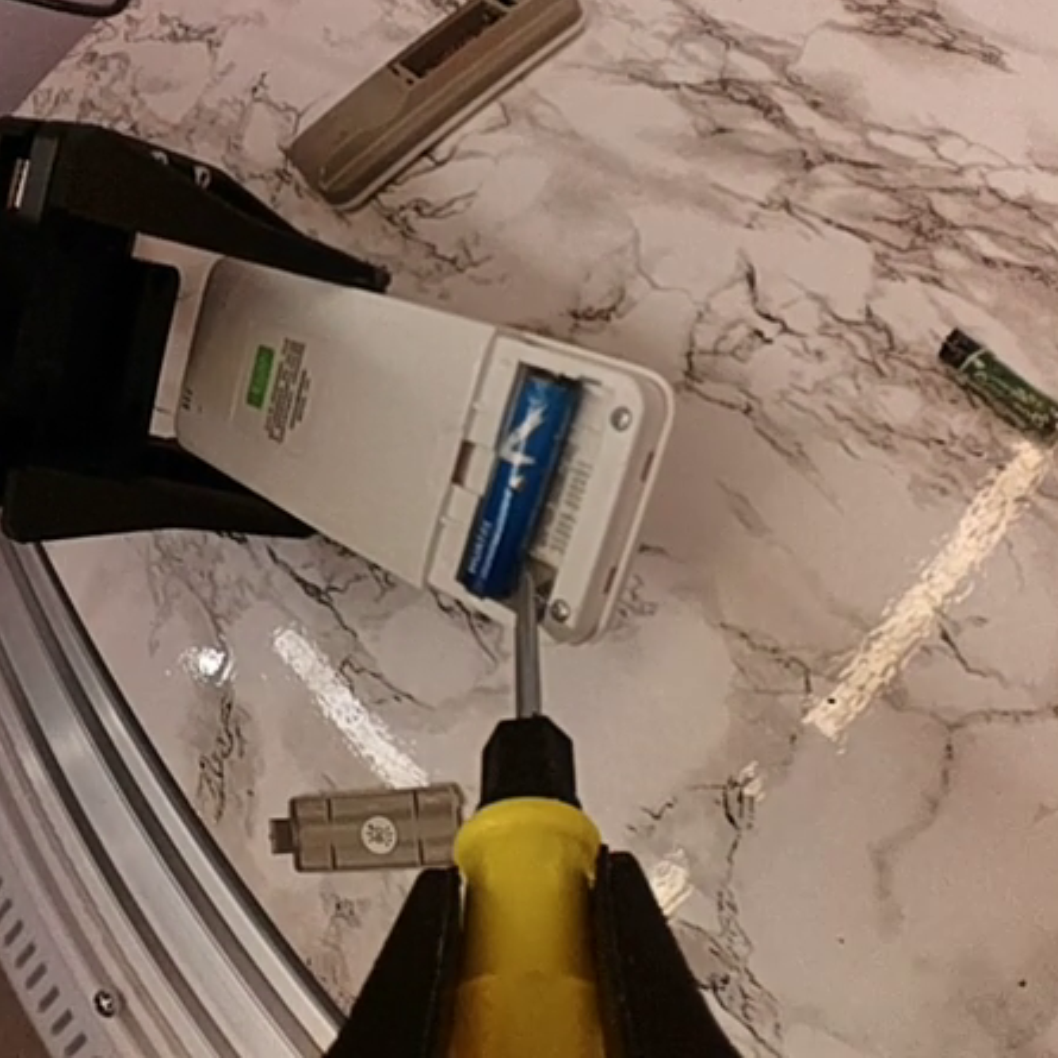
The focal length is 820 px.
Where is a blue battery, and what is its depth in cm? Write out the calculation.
Pixel: (517, 486)
Endpoints: (480, 596), (554, 375)
Span in pixels = √((554 - 480)² + (596 - 375)²) = 233 px
Physical span ≈ 4.4 cm
Depth = focal length · physical span / span in pixels = 820 · 4.4 / 233 = 15.5 cm
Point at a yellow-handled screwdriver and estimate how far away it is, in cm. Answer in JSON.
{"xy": [526, 892], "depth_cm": 8.3}
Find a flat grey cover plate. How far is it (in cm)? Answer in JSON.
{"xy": [367, 826], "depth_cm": 22.2}
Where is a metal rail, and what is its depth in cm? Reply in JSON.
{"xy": [48, 821], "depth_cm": 26.4}
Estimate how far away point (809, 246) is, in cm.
23.7
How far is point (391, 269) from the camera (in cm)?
29.1
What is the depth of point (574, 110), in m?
0.288
